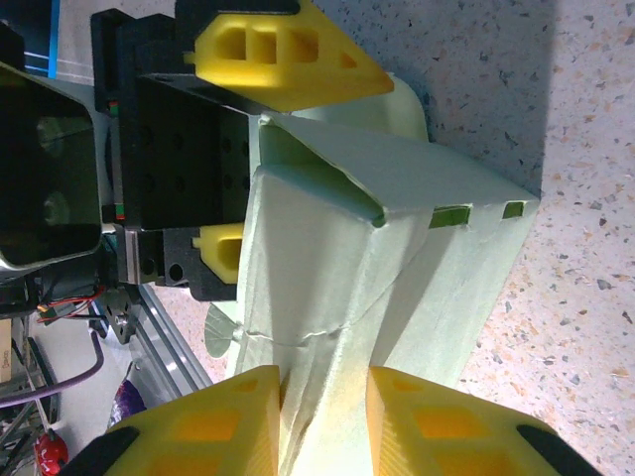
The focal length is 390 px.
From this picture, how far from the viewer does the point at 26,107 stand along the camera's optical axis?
0.09 meters

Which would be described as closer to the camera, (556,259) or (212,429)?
(212,429)

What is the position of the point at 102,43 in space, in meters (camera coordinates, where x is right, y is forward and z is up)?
(-0.074, 0.131, 0.068)

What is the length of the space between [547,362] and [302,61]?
138 mm

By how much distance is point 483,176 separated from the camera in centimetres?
13.4

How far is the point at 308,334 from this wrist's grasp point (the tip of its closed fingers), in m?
0.02

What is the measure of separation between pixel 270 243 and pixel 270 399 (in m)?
0.04

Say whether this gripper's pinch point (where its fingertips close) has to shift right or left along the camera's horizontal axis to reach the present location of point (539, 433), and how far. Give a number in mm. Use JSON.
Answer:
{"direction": "right", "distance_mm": 33}

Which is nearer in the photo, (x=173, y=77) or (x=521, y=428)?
(x=521, y=428)

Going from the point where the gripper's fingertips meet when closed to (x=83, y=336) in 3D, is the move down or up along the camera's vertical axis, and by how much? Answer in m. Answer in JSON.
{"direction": "down", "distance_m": 0.097}

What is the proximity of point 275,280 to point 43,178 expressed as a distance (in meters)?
0.06

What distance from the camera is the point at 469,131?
0.508 ft

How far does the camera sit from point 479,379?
0.16m

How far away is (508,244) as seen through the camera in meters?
0.13

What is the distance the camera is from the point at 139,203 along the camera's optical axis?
130 mm

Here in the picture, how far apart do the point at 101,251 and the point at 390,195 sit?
42.4 cm

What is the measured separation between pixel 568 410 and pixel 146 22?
0.20 metres

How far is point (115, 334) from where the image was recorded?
450 millimetres

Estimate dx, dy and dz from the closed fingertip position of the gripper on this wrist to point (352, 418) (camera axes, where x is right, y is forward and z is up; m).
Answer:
(0.007, 0.006, -0.011)

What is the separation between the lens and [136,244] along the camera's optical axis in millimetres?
141

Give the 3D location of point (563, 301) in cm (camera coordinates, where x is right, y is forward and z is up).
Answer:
(8.7, 13.8, -2.1)

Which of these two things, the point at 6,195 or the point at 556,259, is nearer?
the point at 6,195

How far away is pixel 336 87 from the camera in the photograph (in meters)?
0.13

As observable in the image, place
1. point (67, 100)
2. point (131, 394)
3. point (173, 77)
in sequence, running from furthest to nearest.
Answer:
1. point (131, 394)
2. point (173, 77)
3. point (67, 100)

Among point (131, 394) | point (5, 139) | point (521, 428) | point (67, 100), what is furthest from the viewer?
point (131, 394)

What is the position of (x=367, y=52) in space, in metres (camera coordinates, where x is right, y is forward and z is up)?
(0.023, 0.184, 0.090)

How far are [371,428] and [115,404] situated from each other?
1.282 ft
